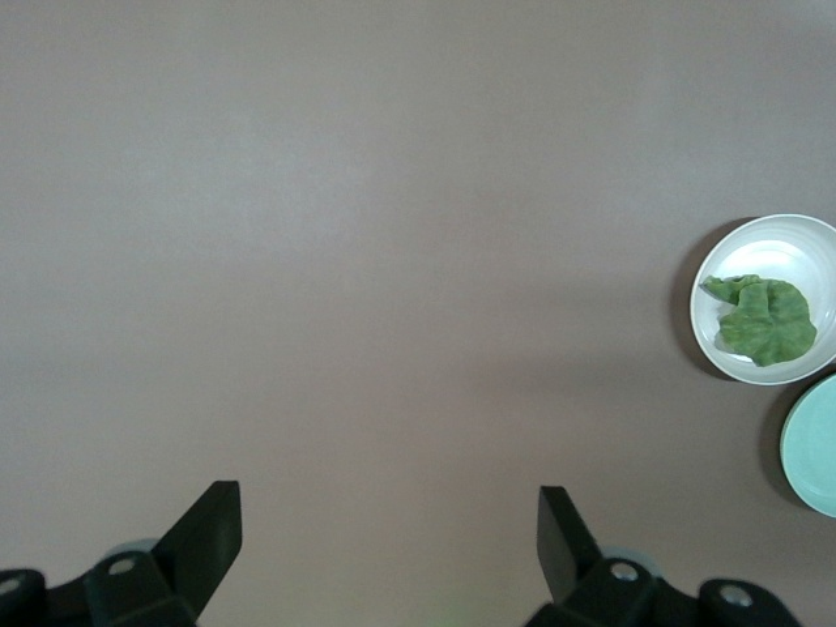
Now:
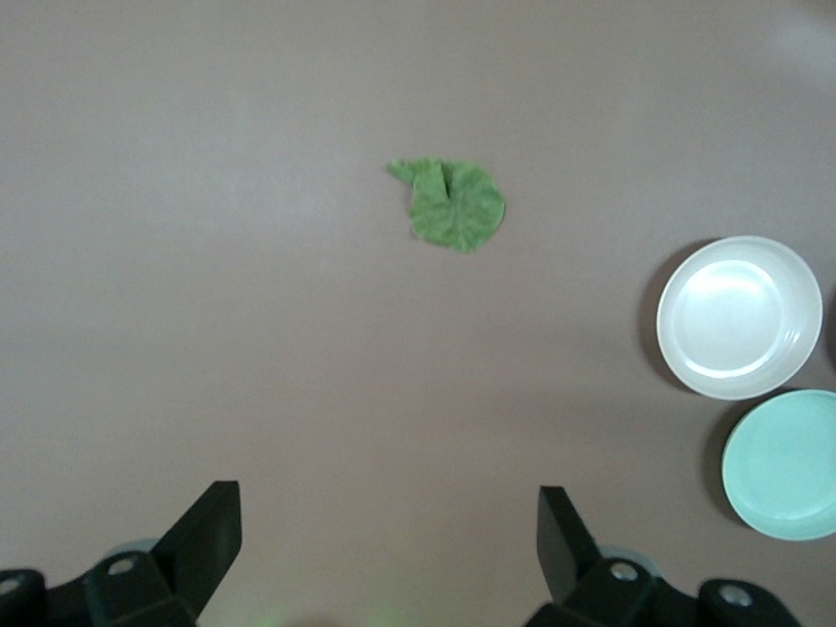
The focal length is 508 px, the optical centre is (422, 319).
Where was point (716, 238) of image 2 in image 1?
[753, 217]
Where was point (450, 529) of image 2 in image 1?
[501, 541]
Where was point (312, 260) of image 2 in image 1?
[334, 280]
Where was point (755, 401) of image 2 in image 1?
[807, 383]
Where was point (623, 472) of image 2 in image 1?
[675, 466]
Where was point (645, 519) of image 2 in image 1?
[702, 512]
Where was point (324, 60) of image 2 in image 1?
[326, 70]
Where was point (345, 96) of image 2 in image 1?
[351, 105]
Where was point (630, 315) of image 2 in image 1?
[669, 304]
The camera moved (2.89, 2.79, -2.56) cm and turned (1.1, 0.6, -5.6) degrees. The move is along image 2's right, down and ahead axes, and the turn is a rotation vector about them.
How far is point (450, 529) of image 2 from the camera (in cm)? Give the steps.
Match in image 1: (501, 541)
Lens distortion: small
Corrected for the turn = (501, 541) rotated by (-1.1, -0.6, 5.6) degrees = (474, 559)
Shift in y = 559 - 529 = 30 px
Pixels from centre = 559 - 319 = 240 px
Depth = (focal length × move down - pixels from centre × move ahead) / shift = (508 × 2.79 - 240 × (-2.56)) / 30 = (1417.32 - (-614.4)) / 30 = 2031.72 / 30 = 67.7 cm
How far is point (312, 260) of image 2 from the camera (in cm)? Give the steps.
Match in image 1: (334, 280)
Lens distortion: small
Corrected for the turn = (334, 280) rotated by (-1.1, -0.6, 5.6) degrees = (332, 281)
Shift in y = 281 - 260 = 21 px
Pixels from centre = 281 - 319 = -38 px
Depth = (focal length × move down - pixels from centre × move ahead) / shift = (508 × 2.79 - (-38) × (-2.56)) / 21 = (1417.32 - 97.28) / 21 = 1320.04 / 21 = 62.9 cm
